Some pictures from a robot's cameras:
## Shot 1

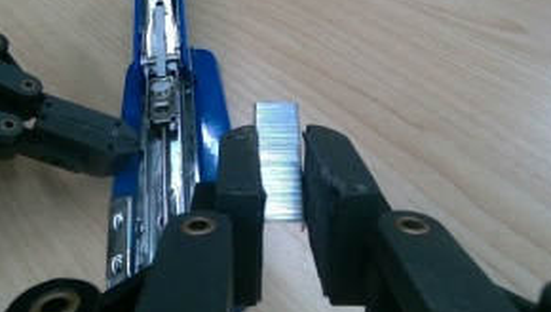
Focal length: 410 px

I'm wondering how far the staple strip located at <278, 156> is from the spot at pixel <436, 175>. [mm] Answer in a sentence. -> The direct distance between the spot at pixel <436, 175> and the staple strip located at <278, 156> works out to 117 mm.
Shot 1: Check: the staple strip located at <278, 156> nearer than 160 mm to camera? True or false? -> true
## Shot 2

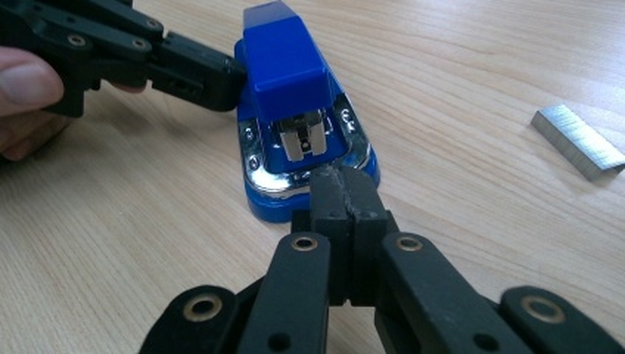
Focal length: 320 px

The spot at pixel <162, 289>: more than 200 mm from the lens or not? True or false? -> false
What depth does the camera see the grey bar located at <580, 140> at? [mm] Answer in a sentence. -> Along the camera's viewing axis, the grey bar located at <580, 140> is 129 mm out.
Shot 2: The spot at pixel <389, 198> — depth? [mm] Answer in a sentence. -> The spot at pixel <389, 198> has a depth from the camera of 134 mm.
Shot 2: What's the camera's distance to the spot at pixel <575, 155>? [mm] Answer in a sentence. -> The spot at pixel <575, 155> appears at a camera distance of 129 mm.
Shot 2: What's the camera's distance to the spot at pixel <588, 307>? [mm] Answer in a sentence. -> The image puts the spot at pixel <588, 307> at a depth of 101 mm.
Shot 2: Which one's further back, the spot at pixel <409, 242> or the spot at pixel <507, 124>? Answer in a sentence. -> Checking the spot at pixel <409, 242> against the spot at pixel <507, 124>, the farther from the camera turns out to be the spot at pixel <507, 124>.
